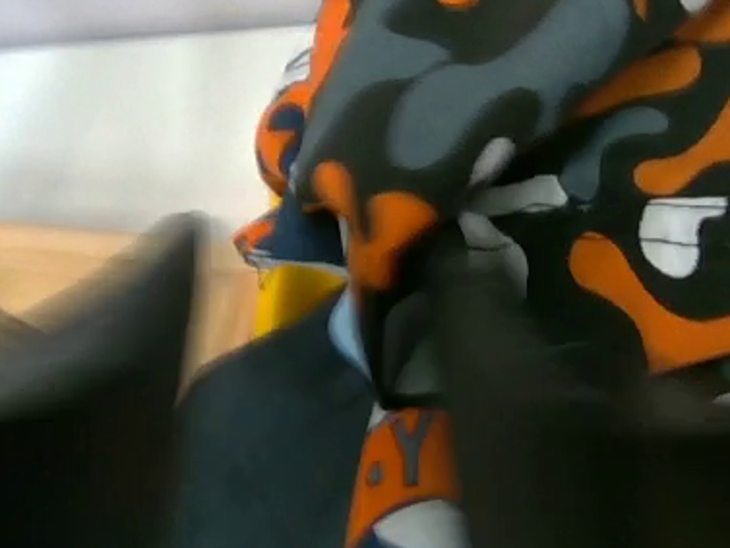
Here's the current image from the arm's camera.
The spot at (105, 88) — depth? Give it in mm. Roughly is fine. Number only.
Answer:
538
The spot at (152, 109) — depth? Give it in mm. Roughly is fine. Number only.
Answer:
516
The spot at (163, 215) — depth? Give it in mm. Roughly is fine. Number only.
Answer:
474
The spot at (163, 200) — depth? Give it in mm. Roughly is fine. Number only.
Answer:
479
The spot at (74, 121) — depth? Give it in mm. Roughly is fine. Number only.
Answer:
533
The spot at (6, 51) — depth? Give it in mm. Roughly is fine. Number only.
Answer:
584
